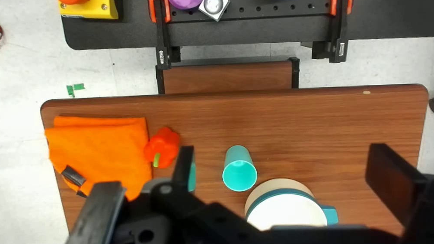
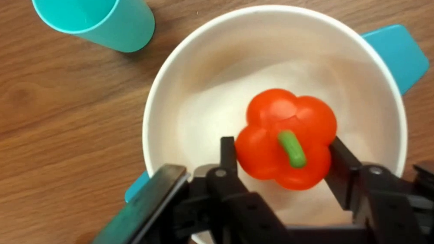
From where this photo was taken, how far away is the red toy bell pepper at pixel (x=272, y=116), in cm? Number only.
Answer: 14.7
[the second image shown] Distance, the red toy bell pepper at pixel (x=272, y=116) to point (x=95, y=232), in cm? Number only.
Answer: 16.7
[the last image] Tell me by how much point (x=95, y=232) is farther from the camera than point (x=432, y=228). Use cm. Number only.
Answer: 12.0
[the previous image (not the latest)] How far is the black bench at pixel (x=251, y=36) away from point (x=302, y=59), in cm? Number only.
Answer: 73.3
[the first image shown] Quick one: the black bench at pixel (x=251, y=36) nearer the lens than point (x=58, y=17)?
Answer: Yes.
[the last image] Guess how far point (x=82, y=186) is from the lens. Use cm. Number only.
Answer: 23.6
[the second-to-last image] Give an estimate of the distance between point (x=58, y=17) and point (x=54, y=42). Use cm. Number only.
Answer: 9.3
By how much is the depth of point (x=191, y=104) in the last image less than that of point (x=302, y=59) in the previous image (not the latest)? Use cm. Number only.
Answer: 95.5
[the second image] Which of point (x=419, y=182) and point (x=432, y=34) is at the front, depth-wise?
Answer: point (x=419, y=182)
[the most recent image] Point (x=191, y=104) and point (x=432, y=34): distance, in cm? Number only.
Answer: 16.5
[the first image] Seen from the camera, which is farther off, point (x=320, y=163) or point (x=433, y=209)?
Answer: point (x=320, y=163)
